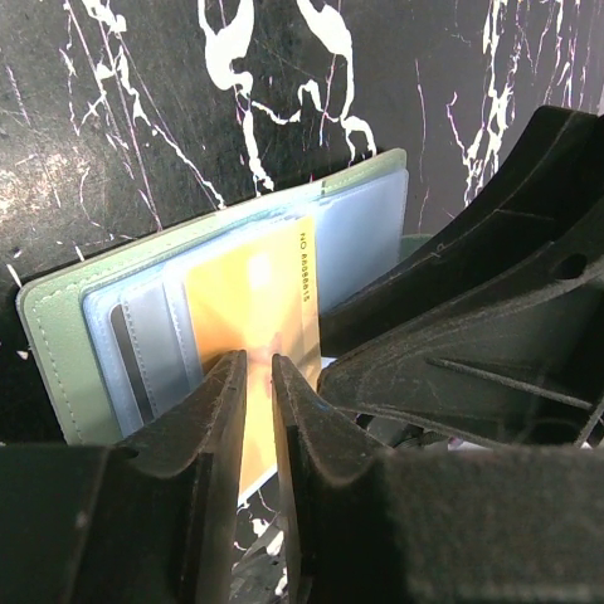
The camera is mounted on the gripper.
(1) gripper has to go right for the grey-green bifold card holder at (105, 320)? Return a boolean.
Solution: False
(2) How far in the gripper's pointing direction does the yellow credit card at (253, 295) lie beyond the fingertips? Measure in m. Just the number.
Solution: 0.02
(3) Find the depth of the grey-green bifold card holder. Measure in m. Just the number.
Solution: 0.12
